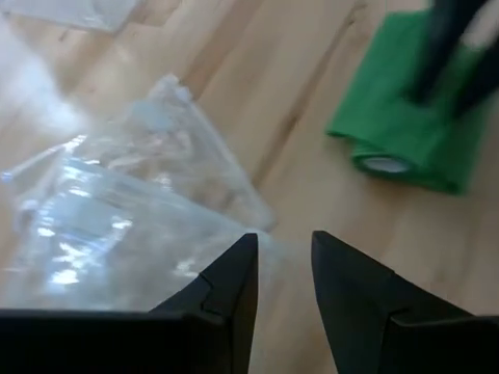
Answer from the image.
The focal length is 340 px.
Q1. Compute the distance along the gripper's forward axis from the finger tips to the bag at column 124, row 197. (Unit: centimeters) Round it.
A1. 14 cm forward.

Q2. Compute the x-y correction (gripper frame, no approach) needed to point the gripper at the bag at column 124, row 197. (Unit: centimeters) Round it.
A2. 11 cm left, then 4 cm down.

